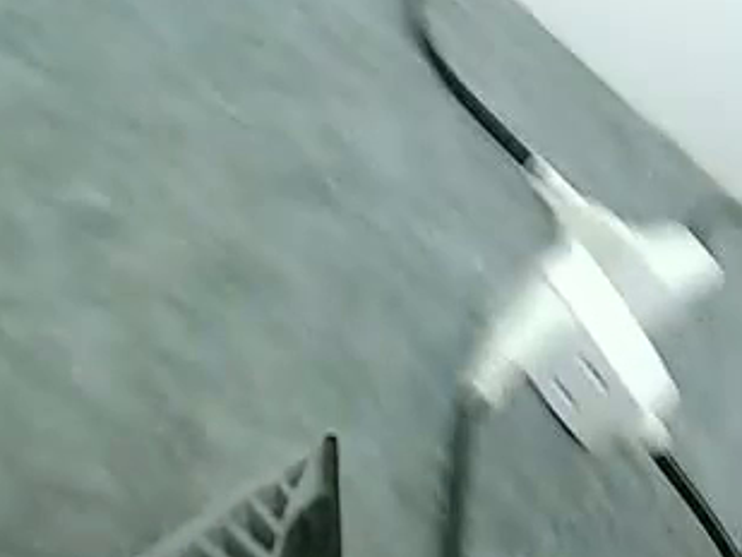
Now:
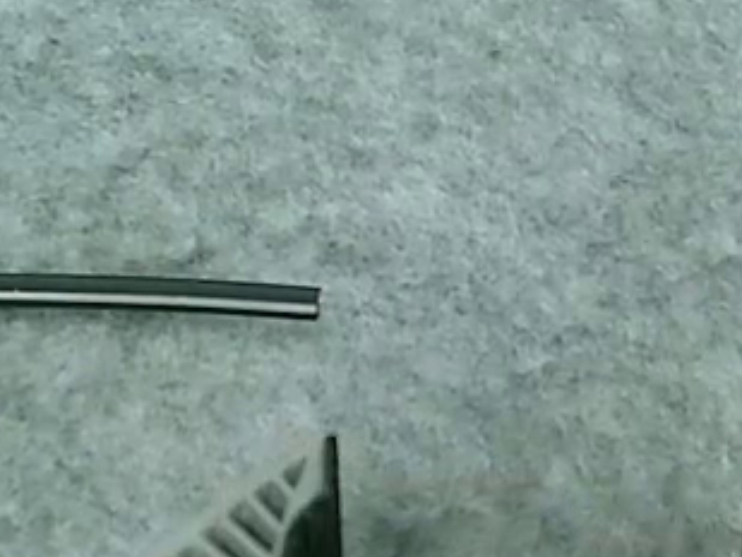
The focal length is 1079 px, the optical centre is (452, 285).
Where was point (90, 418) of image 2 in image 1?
out of view
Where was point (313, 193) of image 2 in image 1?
out of view
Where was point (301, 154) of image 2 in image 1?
out of view
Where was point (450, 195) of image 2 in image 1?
out of view
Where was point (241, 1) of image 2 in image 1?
out of view
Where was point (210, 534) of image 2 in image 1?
on the gripper
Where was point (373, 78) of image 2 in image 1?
out of view
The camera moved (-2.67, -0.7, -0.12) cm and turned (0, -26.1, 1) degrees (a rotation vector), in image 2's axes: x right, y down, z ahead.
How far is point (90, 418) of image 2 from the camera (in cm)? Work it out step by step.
Same point in image 1: out of view, so can't triangulate
Depth ≈ 16.9 cm
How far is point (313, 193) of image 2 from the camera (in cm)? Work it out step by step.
Same point in image 1: out of view, so can't triangulate
Depth ≈ 20.6 cm
